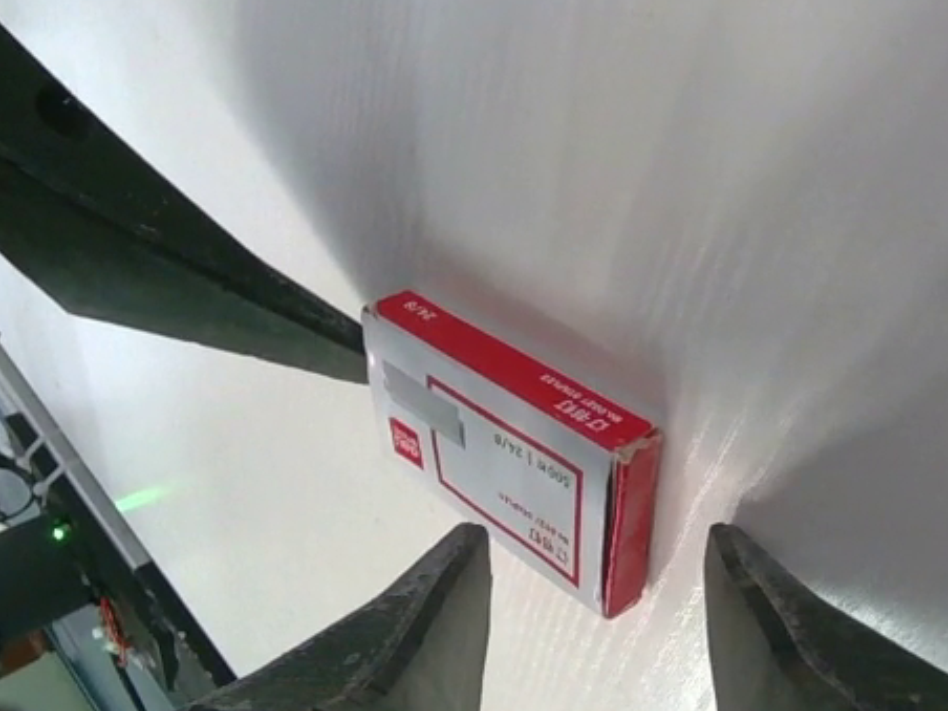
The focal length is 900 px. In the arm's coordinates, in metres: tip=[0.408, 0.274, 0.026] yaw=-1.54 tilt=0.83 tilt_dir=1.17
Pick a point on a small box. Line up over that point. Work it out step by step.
Small box: pixel (529, 447)
Going straight down, the gripper lands at: (617, 527)
Offset right in the picture ≈ -0.020 m
Offset up in the picture ≈ 0.009 m
Picture right, in the arm's axes = (cos(yaw), sin(yaw)) = (cos(-1.54), sin(-1.54)) = (0.031, -1.000)
Picture up, in the arm's axes = (-sin(yaw), cos(yaw)) = (1.000, 0.031)
Move = offset right × picture right + offset up × picture up = -0.020 × (0.031, -1.000) + 0.009 × (1.000, 0.031) = (0.008, 0.020) m
Goal = tip + move = (0.408, 0.274) + (0.008, 0.020) = (0.416, 0.294) m
Distance to move = √(0.008² + 0.020²) = 0.022 m
Lined up to begin with (within 0.02 m)? 0.022 ≥ 0.02, so no
